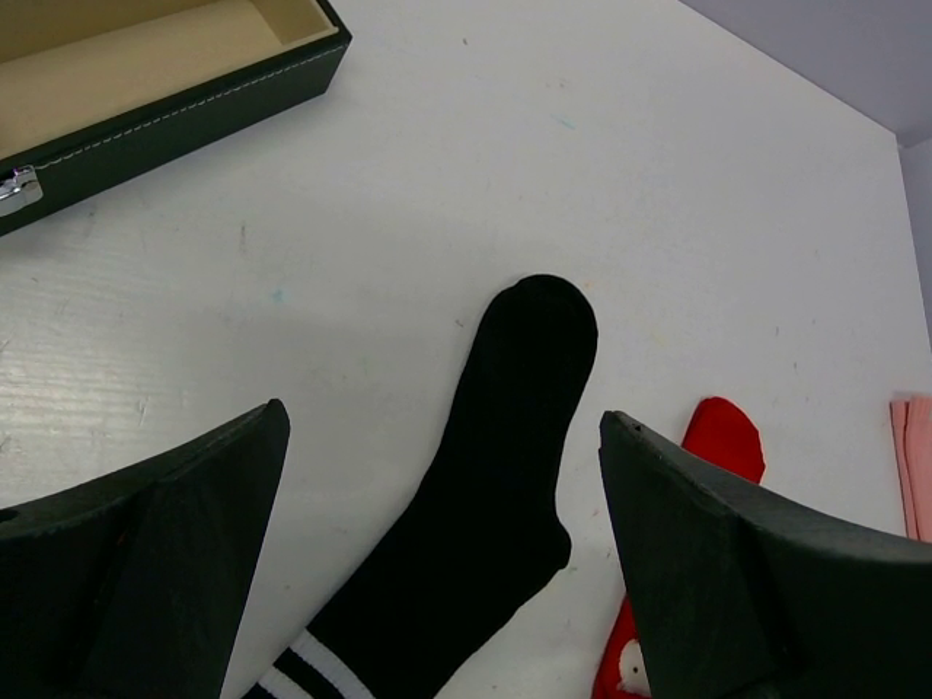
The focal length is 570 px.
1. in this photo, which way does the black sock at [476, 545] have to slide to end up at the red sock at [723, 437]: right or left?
Right.
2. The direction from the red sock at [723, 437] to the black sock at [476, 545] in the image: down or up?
Down.
